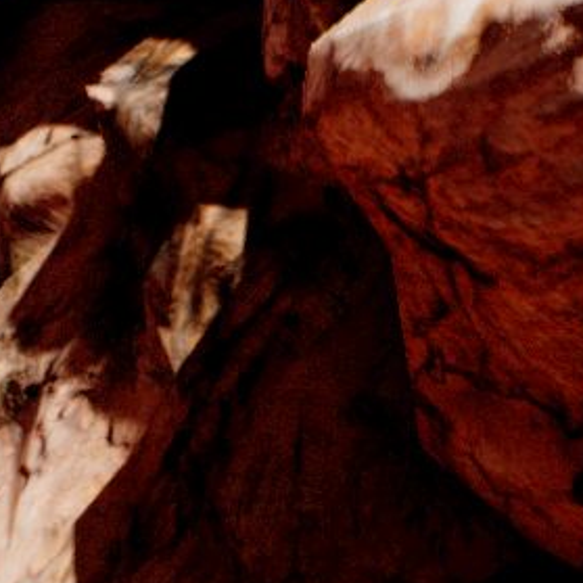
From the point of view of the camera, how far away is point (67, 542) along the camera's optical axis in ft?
40.0

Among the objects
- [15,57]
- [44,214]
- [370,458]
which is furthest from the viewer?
[15,57]

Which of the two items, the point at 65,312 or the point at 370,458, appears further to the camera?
the point at 65,312

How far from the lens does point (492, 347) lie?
318 inches

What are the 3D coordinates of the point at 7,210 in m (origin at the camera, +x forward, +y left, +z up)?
(18.54, 7.39, 1.96)

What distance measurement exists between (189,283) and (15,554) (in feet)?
20.2

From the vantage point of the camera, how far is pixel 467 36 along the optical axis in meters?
6.16

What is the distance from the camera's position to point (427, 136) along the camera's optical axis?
6.37 metres

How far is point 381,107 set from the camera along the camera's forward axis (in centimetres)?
662

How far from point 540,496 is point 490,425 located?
1091 millimetres

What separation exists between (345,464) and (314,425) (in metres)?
0.92

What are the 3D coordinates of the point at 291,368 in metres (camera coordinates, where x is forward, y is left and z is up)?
(11.31, -0.02, -1.39)

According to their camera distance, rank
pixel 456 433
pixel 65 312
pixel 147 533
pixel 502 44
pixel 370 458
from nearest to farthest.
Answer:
pixel 502 44, pixel 456 433, pixel 370 458, pixel 147 533, pixel 65 312

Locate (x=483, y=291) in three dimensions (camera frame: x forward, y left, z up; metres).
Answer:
(7.44, -2.18, -0.05)

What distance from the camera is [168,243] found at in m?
13.1

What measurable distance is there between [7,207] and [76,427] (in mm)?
7202

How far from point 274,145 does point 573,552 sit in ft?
27.5

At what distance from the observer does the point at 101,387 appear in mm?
14610

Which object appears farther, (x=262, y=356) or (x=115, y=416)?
(x=115, y=416)

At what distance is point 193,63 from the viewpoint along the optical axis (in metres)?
14.5

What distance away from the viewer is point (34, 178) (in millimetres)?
18313

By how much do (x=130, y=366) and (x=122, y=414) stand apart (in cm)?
101

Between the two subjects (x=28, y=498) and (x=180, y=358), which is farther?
(x=28, y=498)
